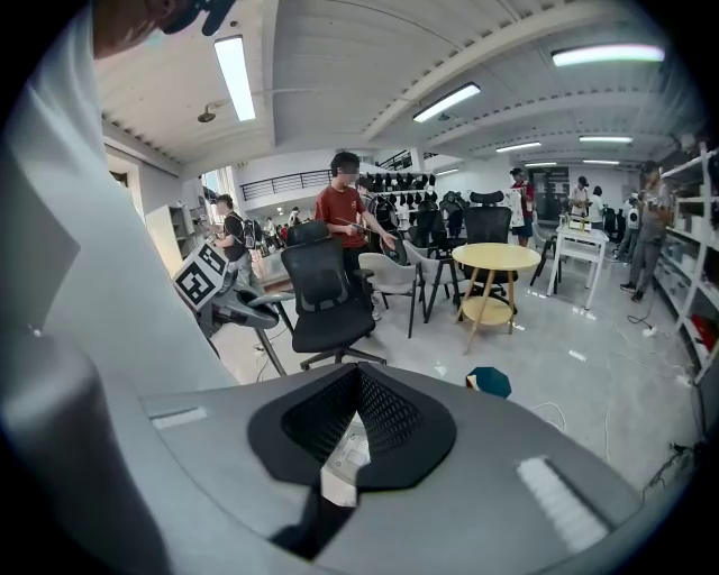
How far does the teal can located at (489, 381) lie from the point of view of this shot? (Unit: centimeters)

68 cm

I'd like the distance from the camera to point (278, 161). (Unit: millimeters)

5991 mm

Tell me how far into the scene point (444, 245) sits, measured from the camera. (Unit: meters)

2.64 m

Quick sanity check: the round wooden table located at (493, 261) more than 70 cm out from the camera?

Yes

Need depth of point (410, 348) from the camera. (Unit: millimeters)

1286 mm

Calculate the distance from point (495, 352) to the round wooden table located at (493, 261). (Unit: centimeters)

71 cm

